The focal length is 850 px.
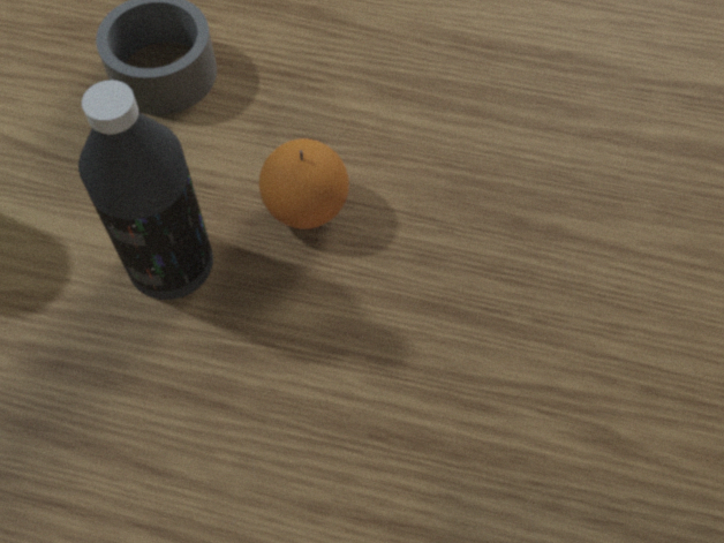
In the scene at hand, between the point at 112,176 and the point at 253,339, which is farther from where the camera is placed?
the point at 253,339

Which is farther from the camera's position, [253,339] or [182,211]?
[253,339]

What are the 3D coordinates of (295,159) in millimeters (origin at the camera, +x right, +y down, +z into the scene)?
(-50, -84, 637)

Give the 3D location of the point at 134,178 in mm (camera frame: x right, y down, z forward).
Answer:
(-141, -58, 526)

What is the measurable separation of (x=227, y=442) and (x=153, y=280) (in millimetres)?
130

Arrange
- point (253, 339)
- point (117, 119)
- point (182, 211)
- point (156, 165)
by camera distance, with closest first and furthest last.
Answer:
1. point (117, 119)
2. point (156, 165)
3. point (182, 211)
4. point (253, 339)

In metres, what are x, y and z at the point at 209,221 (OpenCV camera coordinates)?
(-0.124, -0.040, 0.687)

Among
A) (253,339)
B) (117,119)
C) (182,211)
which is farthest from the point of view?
(253,339)

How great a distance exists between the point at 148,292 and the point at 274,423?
0.143m

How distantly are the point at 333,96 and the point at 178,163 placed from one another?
0.790 ft

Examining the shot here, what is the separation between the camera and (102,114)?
493 mm

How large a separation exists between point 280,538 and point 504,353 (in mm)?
210

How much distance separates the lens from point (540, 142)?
28.65 inches

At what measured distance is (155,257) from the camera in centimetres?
59.5

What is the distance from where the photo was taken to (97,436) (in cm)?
60.0

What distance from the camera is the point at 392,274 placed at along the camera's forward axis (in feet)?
2.180

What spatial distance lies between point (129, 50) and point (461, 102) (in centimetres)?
30.2

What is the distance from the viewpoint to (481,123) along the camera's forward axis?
737 millimetres

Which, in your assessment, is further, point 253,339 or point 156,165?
point 253,339

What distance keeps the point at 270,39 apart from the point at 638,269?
1.266 feet

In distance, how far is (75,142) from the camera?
2.375 feet

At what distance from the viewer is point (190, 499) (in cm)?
57.9

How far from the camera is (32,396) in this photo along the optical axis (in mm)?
614
